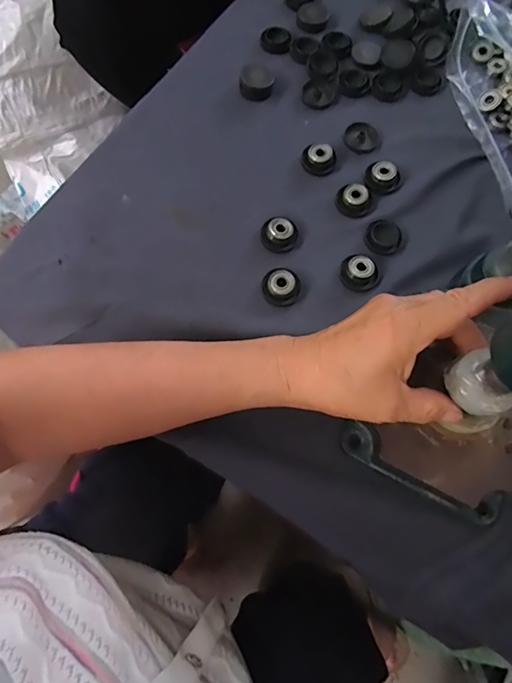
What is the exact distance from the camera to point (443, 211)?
40.2 cm

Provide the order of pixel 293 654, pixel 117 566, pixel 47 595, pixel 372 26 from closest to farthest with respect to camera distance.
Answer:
pixel 47 595 → pixel 117 566 → pixel 293 654 → pixel 372 26

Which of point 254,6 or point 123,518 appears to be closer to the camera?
point 123,518

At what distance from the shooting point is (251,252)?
389mm

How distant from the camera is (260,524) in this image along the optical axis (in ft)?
2.447

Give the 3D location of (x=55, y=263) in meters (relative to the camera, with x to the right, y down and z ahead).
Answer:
(-0.166, -0.065, 0.373)

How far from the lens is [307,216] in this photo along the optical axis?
1.317 ft

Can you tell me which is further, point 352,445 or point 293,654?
point 293,654

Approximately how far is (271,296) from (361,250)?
0.093 metres

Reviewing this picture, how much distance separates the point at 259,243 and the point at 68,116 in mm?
518

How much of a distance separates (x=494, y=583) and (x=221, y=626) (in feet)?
0.651

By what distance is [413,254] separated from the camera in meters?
0.388

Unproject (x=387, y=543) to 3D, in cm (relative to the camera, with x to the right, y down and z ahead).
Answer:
(9.0, 13.8, 31.5)

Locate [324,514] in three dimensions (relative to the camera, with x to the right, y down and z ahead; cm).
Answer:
(4.9, 12.3, 32.9)

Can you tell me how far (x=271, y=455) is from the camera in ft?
1.112

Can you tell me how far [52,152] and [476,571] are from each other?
2.599 feet

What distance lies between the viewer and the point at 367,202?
0.398 m

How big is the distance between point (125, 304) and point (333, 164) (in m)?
0.229

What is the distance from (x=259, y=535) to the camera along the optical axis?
74.0 centimetres

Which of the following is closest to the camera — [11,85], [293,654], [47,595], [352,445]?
[47,595]

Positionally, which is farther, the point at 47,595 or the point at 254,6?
the point at 254,6

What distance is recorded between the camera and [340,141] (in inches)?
16.89

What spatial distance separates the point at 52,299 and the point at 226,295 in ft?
0.454
